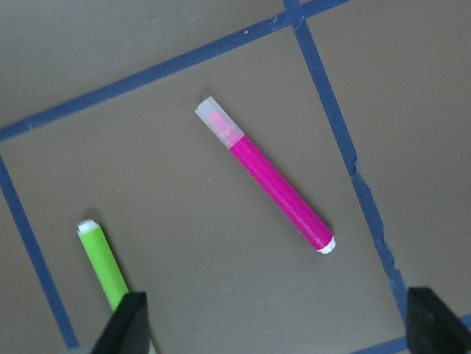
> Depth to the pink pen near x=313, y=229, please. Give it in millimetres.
~286 millimetres
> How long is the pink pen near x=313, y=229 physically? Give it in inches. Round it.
~5 inches
